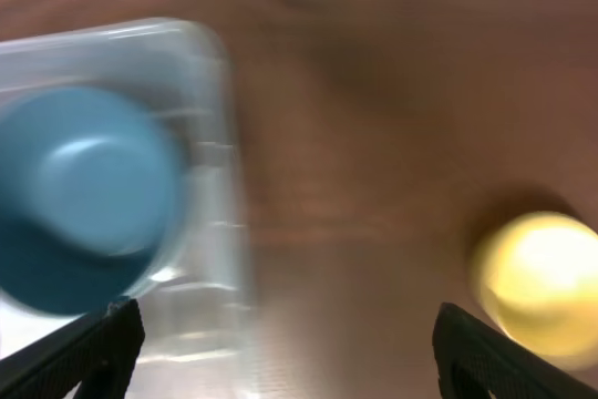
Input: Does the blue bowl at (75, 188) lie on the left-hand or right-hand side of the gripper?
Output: left
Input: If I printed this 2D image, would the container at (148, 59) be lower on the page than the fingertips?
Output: no
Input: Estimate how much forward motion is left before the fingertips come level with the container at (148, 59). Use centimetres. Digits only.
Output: 32.2
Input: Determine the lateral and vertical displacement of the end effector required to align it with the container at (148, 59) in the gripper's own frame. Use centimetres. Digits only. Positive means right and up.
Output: (-14.0, 4.8)
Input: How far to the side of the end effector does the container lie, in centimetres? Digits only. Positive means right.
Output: -14.0
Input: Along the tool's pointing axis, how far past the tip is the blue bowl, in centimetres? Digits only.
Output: 22.2
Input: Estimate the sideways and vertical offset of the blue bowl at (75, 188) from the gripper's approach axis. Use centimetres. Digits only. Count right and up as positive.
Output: (-18.7, -5.5)
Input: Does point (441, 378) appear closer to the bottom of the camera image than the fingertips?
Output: yes
